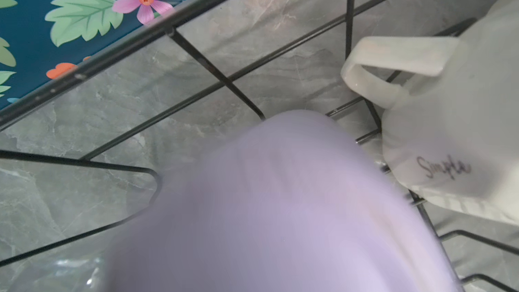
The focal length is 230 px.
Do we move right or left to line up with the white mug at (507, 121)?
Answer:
I'd say right.
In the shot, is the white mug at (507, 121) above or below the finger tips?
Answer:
In the shot, the white mug at (507, 121) is above the finger tips.
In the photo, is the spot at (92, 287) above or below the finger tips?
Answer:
In the photo, the spot at (92, 287) is below the finger tips.
